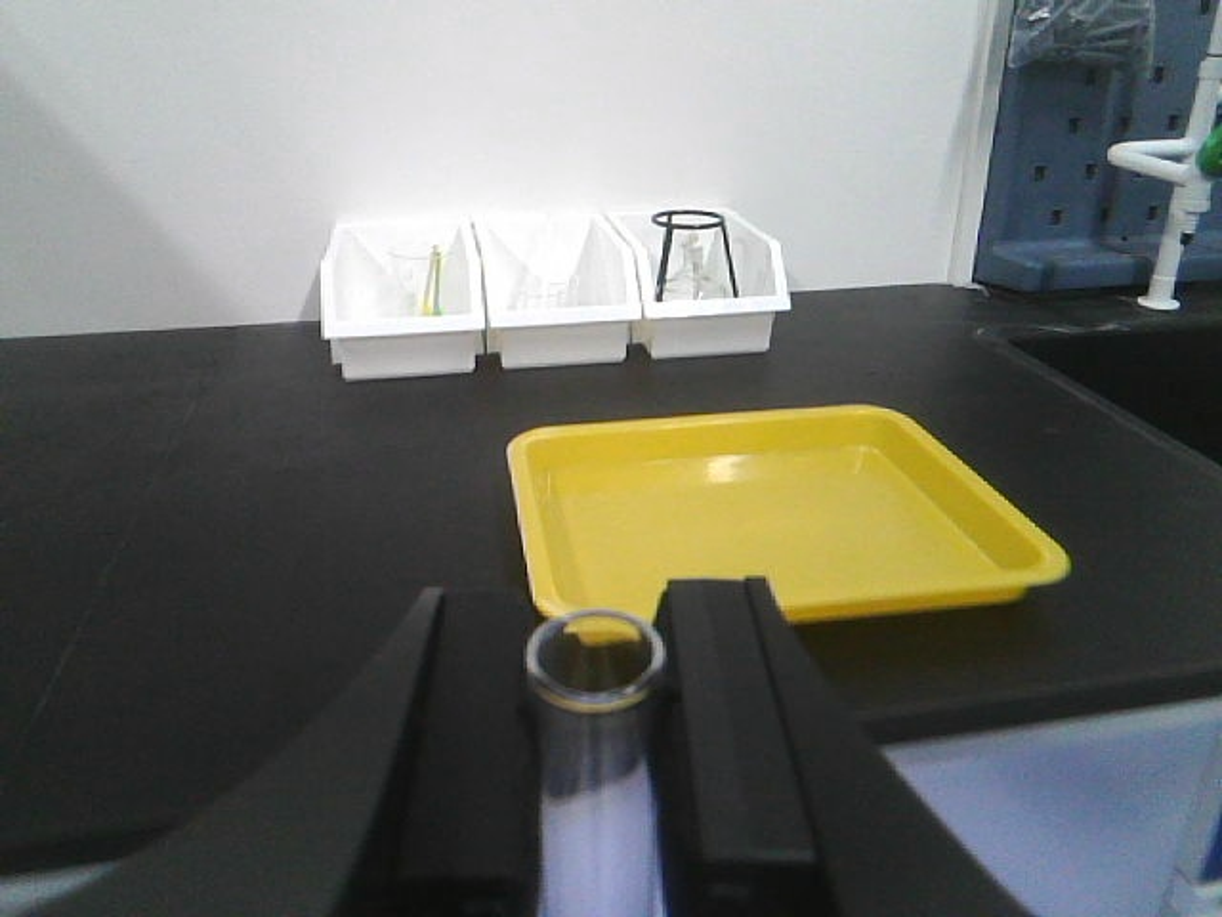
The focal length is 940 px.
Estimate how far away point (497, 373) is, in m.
0.982
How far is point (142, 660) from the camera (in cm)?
56.4
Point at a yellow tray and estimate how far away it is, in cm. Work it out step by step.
Pixel: (842, 505)
Edge pixels: (521, 534), (1003, 500)
Apparent size = √((1003 − 521)² + (534 − 500)²) = 483 px
Actual size ≈ 33.9 cm
Depth = focal length × actual size ÷ apparent size = 940 × 33.9 ÷ 483 = 66.0 cm
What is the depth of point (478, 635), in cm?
11.2
